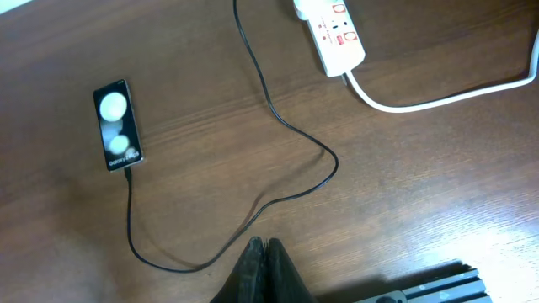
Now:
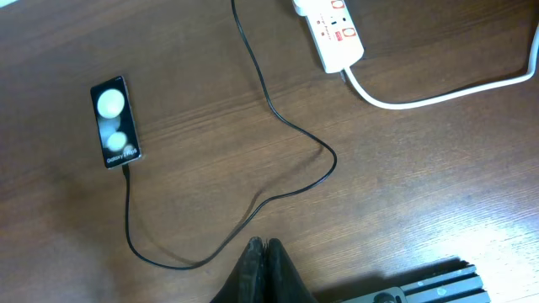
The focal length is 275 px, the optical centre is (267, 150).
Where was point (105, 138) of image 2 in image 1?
[108, 141]
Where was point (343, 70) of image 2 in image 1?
[344, 73]
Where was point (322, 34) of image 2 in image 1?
[324, 37]
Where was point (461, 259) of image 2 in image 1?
[463, 263]
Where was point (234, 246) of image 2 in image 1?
[236, 249]
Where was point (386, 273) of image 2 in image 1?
[388, 277]
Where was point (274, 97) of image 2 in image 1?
[276, 100]
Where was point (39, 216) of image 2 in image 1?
[41, 219]
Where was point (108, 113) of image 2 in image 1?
[110, 116]
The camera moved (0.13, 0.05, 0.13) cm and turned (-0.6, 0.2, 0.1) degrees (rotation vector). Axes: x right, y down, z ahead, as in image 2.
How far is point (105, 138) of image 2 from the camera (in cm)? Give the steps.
Match in image 1: (108, 141)
Lens distortion: small
With the camera's turn undone = (108, 141) rotated by (0.6, -0.2, -0.1) degrees = (107, 138)
Disparity in x = 107 - 105 = 2 px, too small to triangulate
Depth by eye ≈ 49.2 cm
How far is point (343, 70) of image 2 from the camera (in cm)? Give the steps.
Match in image 1: (344, 73)
Lens distortion: small
With the camera's turn undone = (344, 73) rotated by (0.6, -0.2, -0.1) degrees = (343, 70)
Disparity in x = 343 - 343 = 0 px, too small to triangulate
Depth by eye ≈ 45.1 cm
